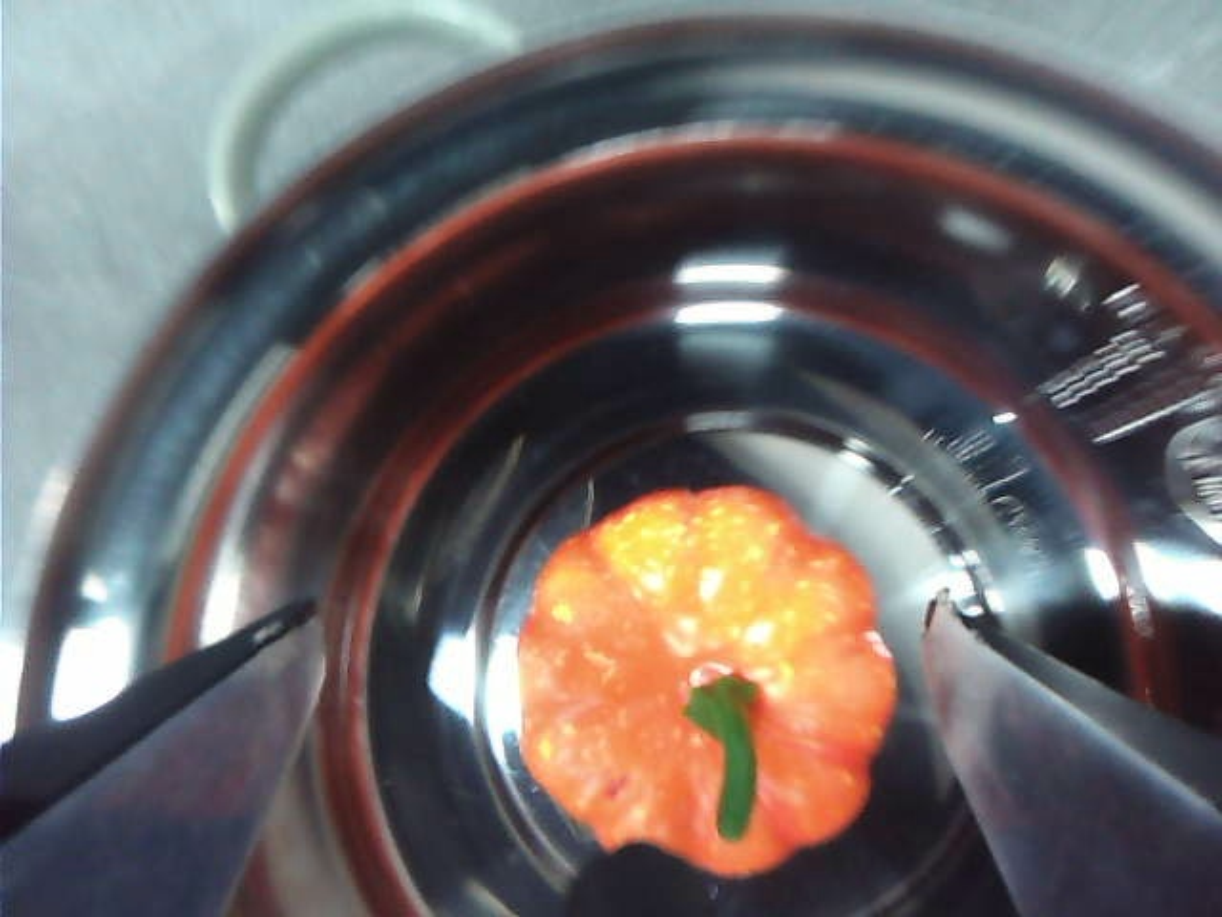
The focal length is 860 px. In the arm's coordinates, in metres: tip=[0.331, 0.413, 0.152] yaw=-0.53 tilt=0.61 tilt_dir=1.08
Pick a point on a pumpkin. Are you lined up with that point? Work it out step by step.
Pumpkin: pixel (705, 660)
Where the gripper would land if lowered vertically: (627, 627)
Error right in the picture ≈ 0.013 m
Error up in the picture ≈ -0.005 m
Picture right, in the arm's axes = (cos(yaw), sin(yaw)) = (cos(-0.53), sin(-0.53)) = (0.863, -0.506)
Picture up, in the arm's axes = (-sin(yaw), cos(yaw)) = (0.506, 0.863)
Move = error right × picture right + error up × picture up = 0.013 × (0.863, -0.506) + (-0.005) × (0.506, 0.863) = (0.009, -0.011) m
Target = tip + move = (0.331, 0.413) + (0.009, -0.011) = (0.340, 0.402) m
Distance to move = √(0.009² + (-0.011)²) = 0.014 m
Lined up (within 0.02 m)? 0.014 < 0.02, so yes
